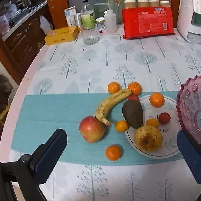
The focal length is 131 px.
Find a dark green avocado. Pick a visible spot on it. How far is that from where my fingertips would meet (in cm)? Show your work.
Where the fingertips would meet: pixel (120, 127), depth ≈ 13.1 cm
Dark green avocado: pixel (133, 114), depth ≈ 33.4 cm
Ahead = object depth − fingertip depth = 33.4 − 13.1 = 20.3 cm
Right of the fingertips ≈ 3.3 cm
Down from the fingertips ≈ 2.0 cm
Straight-line distance = √(ahead² + right² + down²) = √(20.3² + 3.3² + 2.0²) = 20.7 cm
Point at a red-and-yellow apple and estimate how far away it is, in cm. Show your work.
Location: (92, 128)
Edge pixels: (82, 120), (101, 139)
Apparent size = √((101 − 82)² + (139 − 120)²) = 27 px
True size ≈ 6.7 cm
Depth = focal length × true size / apparent size = 131 × 6.7 / 27 = 32.5 cm
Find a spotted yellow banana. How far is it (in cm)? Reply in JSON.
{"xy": [111, 103], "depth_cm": 37.9}
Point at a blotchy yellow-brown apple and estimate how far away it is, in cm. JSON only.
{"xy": [148, 138], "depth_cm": 29.0}
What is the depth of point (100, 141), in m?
0.34
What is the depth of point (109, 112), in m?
0.39
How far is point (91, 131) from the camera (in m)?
0.30
